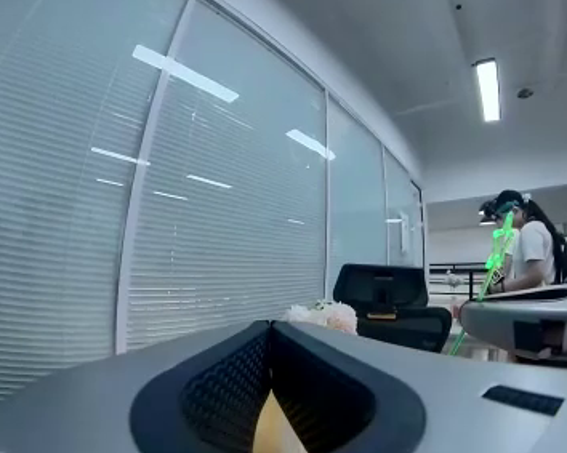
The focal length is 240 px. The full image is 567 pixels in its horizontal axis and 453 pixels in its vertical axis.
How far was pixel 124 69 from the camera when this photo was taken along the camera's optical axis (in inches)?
25.69

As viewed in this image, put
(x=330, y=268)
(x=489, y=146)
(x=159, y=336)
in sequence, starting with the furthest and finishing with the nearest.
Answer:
(x=489, y=146) → (x=330, y=268) → (x=159, y=336)

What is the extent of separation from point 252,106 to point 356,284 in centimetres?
93.9

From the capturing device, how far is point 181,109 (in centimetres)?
82.4

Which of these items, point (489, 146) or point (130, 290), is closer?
point (130, 290)

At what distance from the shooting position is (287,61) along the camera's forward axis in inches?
53.09

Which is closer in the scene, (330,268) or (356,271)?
(356,271)

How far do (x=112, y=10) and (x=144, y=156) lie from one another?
2.028 ft

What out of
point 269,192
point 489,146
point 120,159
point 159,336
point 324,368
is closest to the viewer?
point 324,368

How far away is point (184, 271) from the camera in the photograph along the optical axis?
0.828 metres

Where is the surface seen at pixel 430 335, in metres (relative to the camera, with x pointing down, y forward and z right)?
(0.402, 0.776, 0.526)

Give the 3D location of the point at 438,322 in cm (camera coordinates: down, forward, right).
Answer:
(35.3, 76.9, 55.0)

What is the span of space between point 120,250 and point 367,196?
6.241ft

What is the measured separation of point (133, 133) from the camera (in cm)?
69.8

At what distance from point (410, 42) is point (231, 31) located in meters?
2.406

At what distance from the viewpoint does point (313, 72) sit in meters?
1.505

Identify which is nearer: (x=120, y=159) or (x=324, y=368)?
(x=324, y=368)

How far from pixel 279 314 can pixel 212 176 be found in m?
0.726

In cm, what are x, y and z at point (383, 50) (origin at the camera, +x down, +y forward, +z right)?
(-208.7, 235.0, 122.5)

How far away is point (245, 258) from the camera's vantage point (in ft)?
3.398

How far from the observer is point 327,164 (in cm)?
158.8

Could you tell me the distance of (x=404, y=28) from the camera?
79.75 inches

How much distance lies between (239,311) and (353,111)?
186.0 cm
